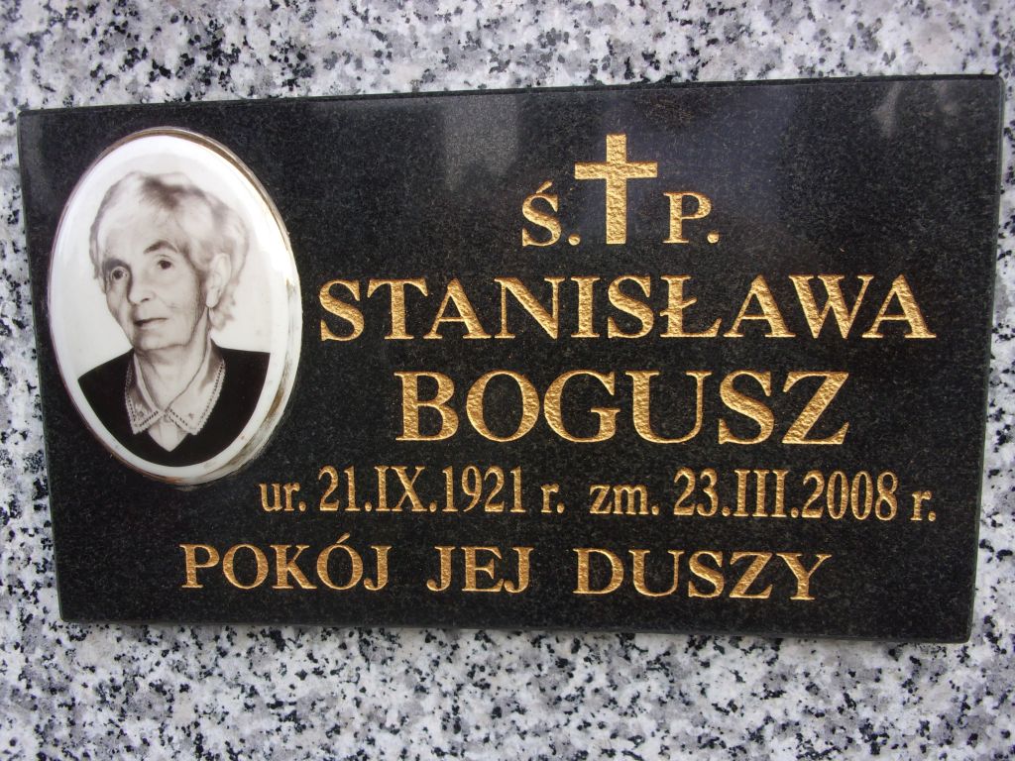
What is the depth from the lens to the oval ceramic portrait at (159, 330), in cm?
34.4
